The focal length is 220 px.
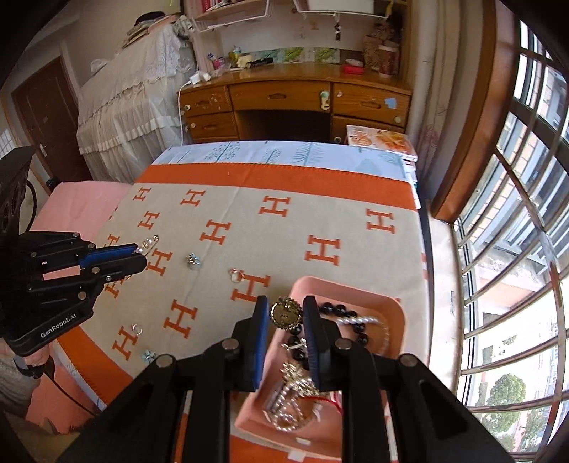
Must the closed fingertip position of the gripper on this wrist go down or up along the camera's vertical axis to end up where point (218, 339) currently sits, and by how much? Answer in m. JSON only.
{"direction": "down", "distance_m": 0.081}

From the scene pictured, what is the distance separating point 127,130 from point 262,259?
5.011 feet

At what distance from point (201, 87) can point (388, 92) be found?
2.943 feet

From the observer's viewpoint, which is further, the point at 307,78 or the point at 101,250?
the point at 307,78

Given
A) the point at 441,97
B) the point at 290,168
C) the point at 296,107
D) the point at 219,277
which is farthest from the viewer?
the point at 296,107

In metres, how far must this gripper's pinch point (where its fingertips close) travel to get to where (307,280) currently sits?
0.109

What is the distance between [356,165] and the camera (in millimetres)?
412

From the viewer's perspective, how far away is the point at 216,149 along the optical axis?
509mm

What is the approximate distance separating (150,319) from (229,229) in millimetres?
190

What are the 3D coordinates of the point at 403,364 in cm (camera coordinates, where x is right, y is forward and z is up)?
(4.3, 6.1, -4.3)

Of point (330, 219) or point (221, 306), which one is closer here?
point (221, 306)

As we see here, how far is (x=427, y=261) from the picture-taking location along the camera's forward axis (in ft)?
2.317

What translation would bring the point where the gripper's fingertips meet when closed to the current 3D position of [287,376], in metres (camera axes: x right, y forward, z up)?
(0.002, 0.061, -0.095)

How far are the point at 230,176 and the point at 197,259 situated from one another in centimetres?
19.9

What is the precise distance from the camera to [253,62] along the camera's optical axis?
3.218 feet

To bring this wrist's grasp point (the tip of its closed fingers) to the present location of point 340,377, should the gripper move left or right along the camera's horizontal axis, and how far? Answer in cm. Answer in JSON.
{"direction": "right", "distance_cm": 1.9}

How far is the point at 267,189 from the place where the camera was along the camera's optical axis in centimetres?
38.8

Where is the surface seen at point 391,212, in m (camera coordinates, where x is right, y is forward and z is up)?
(0.177, 0.330, 0.054)

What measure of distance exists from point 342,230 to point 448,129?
2.494 ft

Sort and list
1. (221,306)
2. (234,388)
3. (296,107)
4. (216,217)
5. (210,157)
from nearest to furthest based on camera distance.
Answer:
1. (234,388)
2. (221,306)
3. (216,217)
4. (210,157)
5. (296,107)

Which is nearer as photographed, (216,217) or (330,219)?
(330,219)

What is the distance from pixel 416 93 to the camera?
586mm

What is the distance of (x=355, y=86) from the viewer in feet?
2.234

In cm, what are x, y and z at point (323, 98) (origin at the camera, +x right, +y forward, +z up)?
(16.5, 77.5, 63.3)

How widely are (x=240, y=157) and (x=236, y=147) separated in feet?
0.190

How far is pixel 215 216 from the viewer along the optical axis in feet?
1.193

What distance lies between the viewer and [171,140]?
1105 mm
